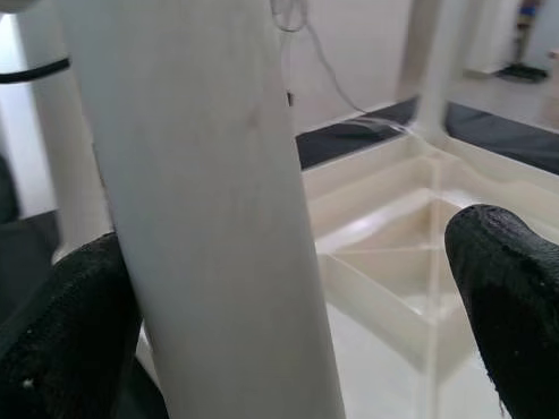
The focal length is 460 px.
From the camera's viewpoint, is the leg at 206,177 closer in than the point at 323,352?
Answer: yes
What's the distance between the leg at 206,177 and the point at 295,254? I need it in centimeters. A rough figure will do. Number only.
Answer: 2
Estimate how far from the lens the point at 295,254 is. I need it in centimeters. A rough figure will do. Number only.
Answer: 8
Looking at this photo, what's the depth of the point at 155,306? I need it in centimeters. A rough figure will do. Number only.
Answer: 8
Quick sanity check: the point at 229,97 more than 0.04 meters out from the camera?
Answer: yes
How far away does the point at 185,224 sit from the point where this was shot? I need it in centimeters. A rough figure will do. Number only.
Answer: 7
